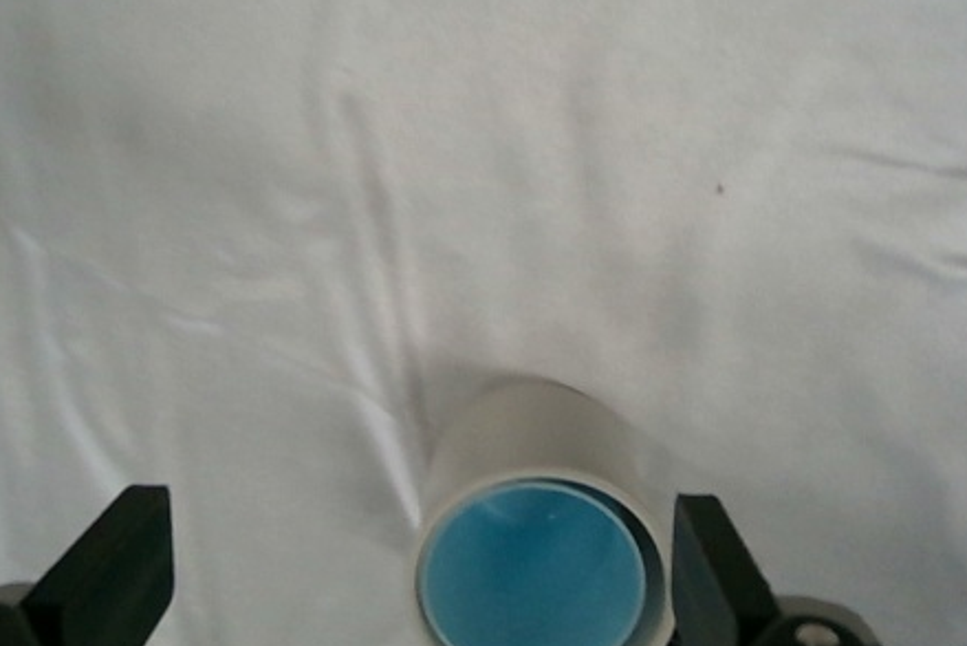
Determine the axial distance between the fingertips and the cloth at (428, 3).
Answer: 186 mm.
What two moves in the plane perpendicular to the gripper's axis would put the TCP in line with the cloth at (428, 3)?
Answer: 10 mm left and 128 mm up.
